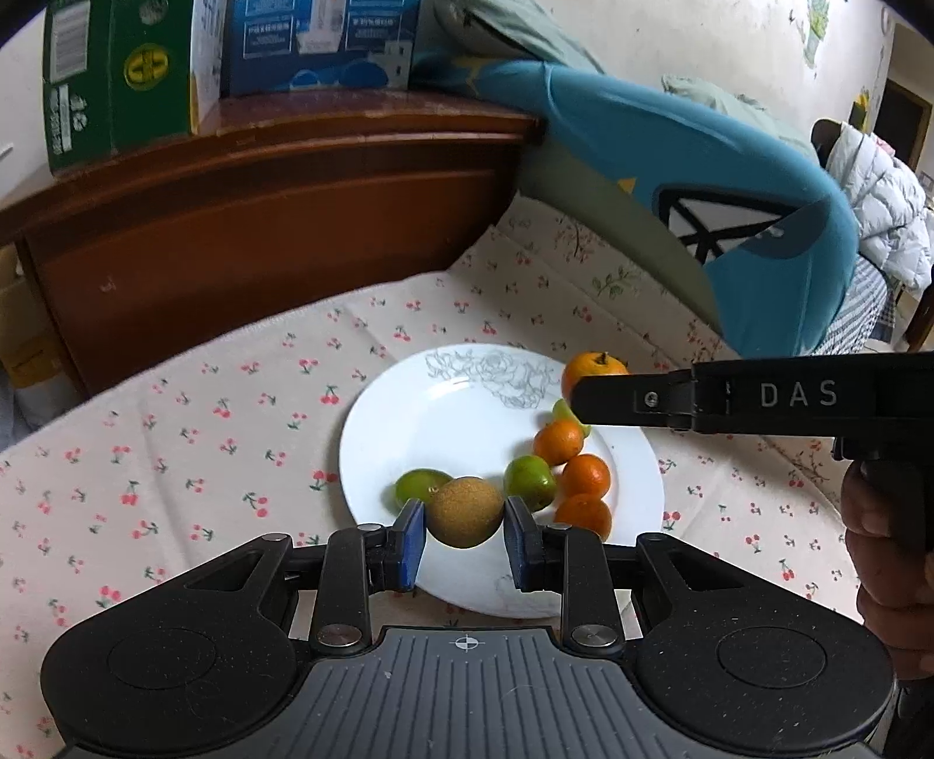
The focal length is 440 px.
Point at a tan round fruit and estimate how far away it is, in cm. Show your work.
Location: (465, 509)
Endpoints: (438, 539), (492, 485)
Size in pixels = sqrt((492 - 438)**2 + (539 - 485)**2) = 76 px
True size ~ 2.6 cm
Depth = focal length * true size / size in pixels = 440 * 2.6 / 76 = 15.1 cm
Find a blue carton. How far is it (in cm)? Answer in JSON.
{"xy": [374, 32], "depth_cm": 36.6}
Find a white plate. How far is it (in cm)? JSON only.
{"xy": [455, 409], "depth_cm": 29.5}
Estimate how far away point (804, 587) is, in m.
0.222
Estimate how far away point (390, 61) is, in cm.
39.7
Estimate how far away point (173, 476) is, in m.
0.222
